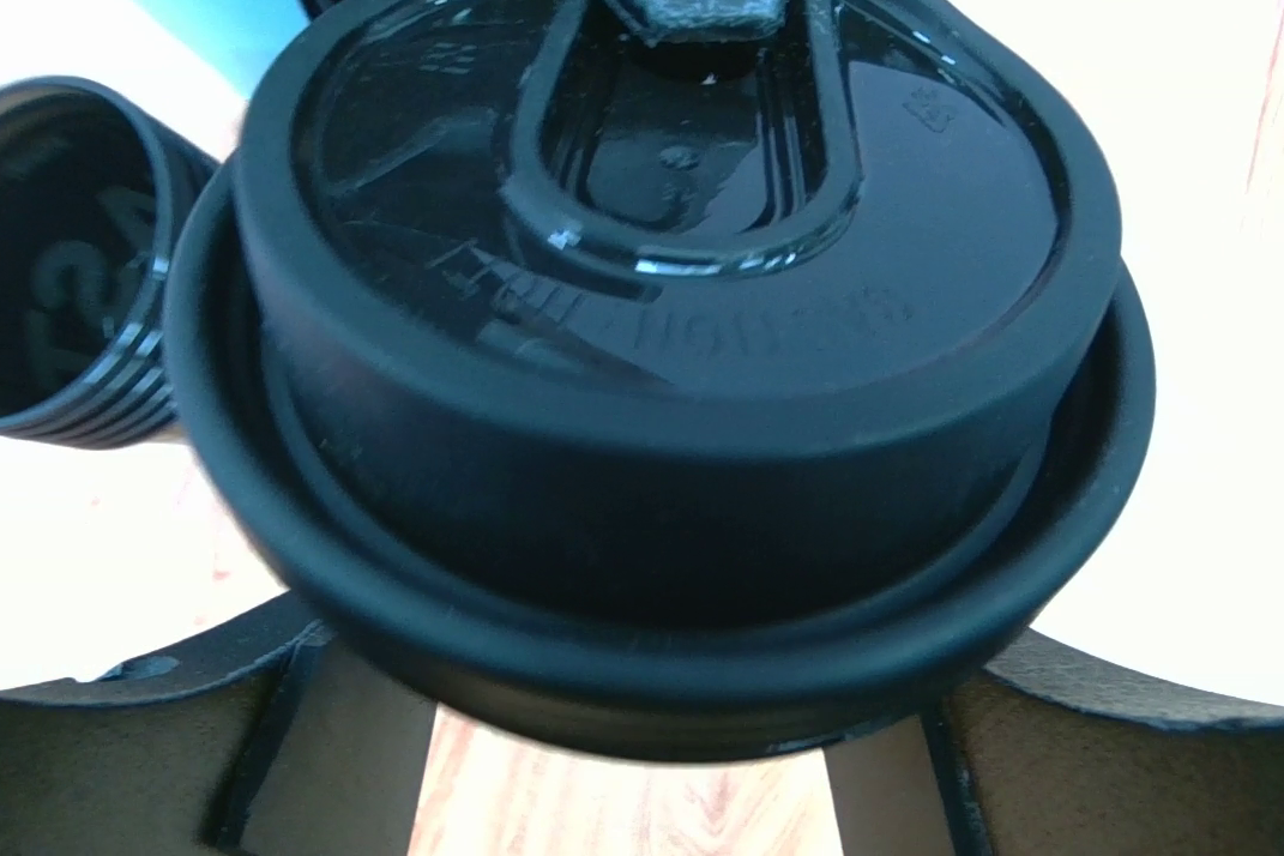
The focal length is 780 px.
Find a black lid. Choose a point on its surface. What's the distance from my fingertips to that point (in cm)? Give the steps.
Where the fingertips would meet: at (629, 531), depth ≈ 14.9 cm
Black lid: at (43, 192), depth ≈ 21.6 cm
Forward = object depth − fingertip depth = 21.6 − 14.9 = 6.7 cm
Right of the fingertips ≈ -16.4 cm
Down from the fingertips ≈ -8.6 cm
Total distance = √(forward² + right² + down²) = √(6.7² + (-16.4)² + (-8.6)²) = 19.7 cm
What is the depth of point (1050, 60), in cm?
26.1
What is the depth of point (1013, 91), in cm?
8.3
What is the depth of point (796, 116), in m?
0.078
